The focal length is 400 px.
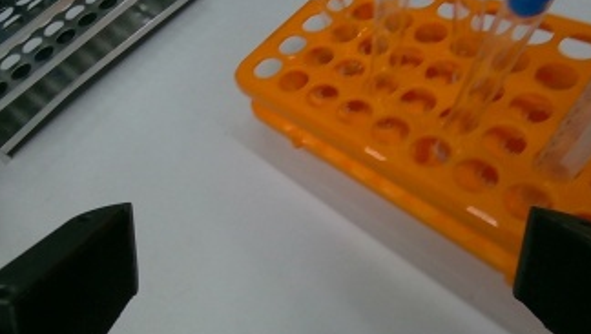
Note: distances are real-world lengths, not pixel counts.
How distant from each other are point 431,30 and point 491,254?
12.9 cm

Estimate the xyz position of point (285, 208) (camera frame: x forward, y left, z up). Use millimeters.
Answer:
(241, 6, -26)

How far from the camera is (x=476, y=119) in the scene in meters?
0.187

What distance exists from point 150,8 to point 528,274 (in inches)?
14.90

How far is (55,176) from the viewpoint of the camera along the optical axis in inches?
12.05

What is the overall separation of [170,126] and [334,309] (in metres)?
0.188

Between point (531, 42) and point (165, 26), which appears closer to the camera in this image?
point (531, 42)

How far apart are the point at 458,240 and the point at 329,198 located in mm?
78

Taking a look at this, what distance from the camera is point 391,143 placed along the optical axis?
0.639 feet

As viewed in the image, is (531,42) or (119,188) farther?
(119,188)

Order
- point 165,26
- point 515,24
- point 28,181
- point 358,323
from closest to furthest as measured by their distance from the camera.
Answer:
point 515,24 < point 358,323 < point 28,181 < point 165,26

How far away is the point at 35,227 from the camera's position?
0.282 metres

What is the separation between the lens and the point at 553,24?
209mm

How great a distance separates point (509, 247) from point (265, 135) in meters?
0.168

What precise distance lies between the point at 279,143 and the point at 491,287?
152 mm

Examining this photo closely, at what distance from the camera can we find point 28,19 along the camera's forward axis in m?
0.301

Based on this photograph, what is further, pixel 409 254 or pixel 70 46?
pixel 70 46

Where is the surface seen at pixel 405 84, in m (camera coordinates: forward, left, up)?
(0.210, -0.057, 0.042)

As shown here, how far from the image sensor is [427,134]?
0.624ft

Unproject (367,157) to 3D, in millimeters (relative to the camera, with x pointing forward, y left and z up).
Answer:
(196, -35, 4)

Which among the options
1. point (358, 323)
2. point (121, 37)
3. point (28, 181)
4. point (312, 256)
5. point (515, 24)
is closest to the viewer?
point (515, 24)

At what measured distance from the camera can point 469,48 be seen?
0.687 ft

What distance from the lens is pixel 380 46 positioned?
0.644ft
